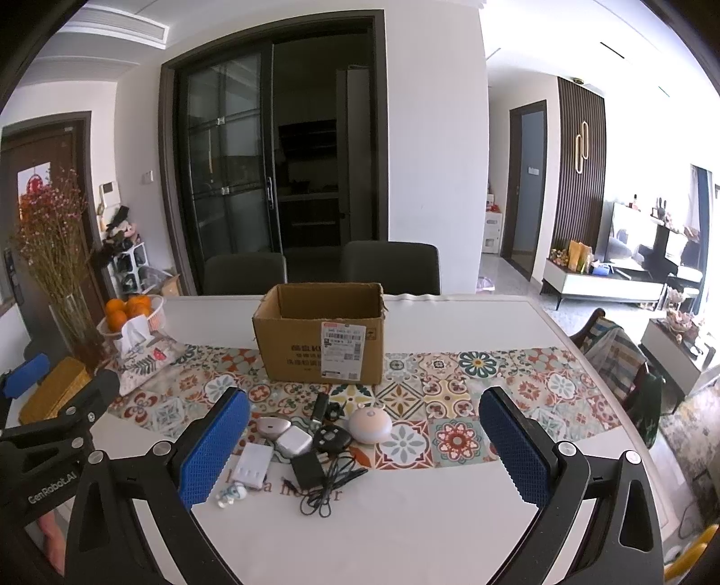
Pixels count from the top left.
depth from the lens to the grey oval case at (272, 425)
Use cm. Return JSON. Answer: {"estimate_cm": 41.1}
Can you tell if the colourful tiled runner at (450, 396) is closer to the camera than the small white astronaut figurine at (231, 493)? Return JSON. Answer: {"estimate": false}
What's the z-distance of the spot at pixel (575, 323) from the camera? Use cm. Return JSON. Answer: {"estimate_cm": 196.5}
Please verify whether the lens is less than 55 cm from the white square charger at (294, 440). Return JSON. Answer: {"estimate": true}
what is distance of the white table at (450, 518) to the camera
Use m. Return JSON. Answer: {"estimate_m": 0.287}
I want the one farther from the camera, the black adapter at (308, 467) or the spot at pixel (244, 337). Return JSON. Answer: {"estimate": "spot at pixel (244, 337)"}
